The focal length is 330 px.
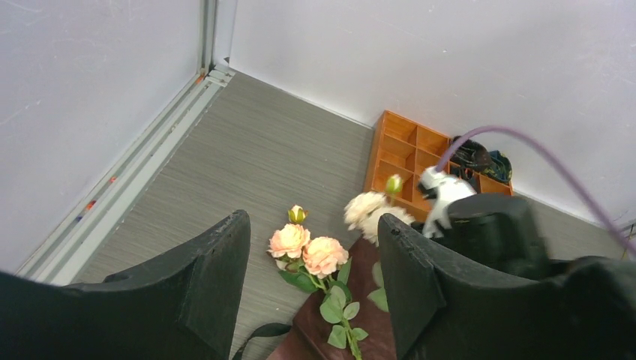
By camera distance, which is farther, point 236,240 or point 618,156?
point 618,156

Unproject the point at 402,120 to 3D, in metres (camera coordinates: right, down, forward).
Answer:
(0.205, -0.150, 0.787)

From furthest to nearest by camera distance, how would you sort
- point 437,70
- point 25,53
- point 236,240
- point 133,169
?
point 437,70, point 133,169, point 25,53, point 236,240

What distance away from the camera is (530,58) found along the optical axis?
24.63 inches

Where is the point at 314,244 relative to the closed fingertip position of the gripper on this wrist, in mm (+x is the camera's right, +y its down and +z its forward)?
(-3, 80, 359)

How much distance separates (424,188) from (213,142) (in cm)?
42.3

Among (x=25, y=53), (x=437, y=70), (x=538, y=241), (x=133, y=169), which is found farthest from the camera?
(x=437, y=70)

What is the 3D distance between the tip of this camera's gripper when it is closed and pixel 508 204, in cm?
19.7

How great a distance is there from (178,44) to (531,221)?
0.669m

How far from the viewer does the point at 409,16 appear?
62.2 cm

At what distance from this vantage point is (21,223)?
1.405 feet

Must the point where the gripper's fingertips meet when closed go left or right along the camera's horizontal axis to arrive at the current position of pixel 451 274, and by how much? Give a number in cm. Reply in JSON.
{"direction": "right", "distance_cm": 3.4}

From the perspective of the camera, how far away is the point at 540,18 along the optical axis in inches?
22.63

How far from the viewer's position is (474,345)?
61 mm

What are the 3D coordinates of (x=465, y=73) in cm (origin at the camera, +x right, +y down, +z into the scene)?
(31.0, -22.8, 67.7)

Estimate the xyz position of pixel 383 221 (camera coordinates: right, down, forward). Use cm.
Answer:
(2.7, 1.6, 13.4)

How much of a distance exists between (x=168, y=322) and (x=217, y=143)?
599 mm

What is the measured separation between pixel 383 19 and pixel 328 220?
40.9 centimetres

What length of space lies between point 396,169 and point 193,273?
64.5 cm

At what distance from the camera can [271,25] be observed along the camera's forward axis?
697 millimetres

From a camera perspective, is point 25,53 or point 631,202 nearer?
point 25,53

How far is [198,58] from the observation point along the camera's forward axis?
2.484 feet

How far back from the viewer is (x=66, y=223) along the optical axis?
50.4 centimetres

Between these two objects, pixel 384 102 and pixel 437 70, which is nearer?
pixel 437 70

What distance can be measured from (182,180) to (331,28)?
0.426 m

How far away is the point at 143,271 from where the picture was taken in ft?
0.261

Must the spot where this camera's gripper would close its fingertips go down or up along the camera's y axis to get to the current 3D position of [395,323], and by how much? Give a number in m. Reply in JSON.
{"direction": "down", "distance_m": 0.032}
